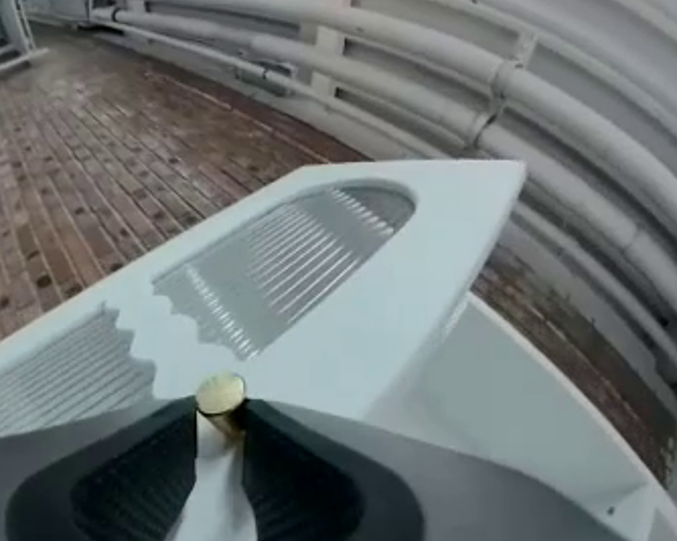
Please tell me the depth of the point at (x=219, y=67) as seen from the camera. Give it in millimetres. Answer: 1204 mm
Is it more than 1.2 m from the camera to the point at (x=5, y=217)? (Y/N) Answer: N
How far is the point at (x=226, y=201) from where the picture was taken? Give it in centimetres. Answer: 79.6 cm
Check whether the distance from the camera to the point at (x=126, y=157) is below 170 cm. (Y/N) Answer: Y
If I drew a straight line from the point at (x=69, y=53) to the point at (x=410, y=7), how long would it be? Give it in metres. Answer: 2.334 m
